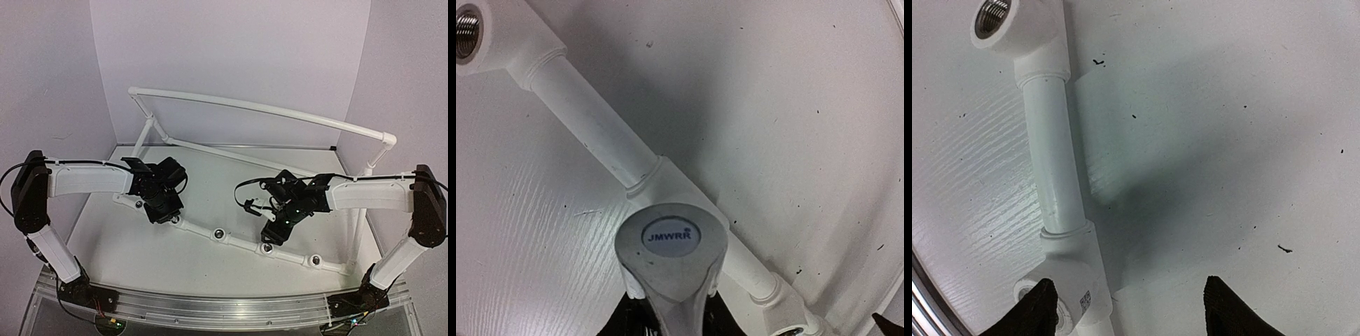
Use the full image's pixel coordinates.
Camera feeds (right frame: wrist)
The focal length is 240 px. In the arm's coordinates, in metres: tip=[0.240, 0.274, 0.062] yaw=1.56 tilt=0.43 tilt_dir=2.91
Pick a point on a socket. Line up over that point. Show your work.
Socket: at (995, 18)
Spot straight below the gripper: (1124, 239)
Offset right in the image ≈ -0.070 m
Offset up in the image ≈ 0.129 m
Image right, in the arm's axes = (cos(yaw), sin(yaw)) = (cos(1.56), sin(1.56)) = (0.011, 1.000)
Image up, in the arm's axes = (-sin(yaw), cos(yaw)) = (-1.000, 0.011)
Move = offset right · image right + offset up · image up = -0.070 · (0.011, 1.000) + 0.129 · (-1.000, 0.011) = (-0.130, -0.069) m
Goal = tip + move = (0.240, 0.274) + (-0.130, -0.069) = (0.110, 0.205) m
Length of the move = √((-0.130)² + (-0.069)²) = 0.147 m
Lined up before moving (within 0.02 m)? 0.147 ≥ 0.02, so no
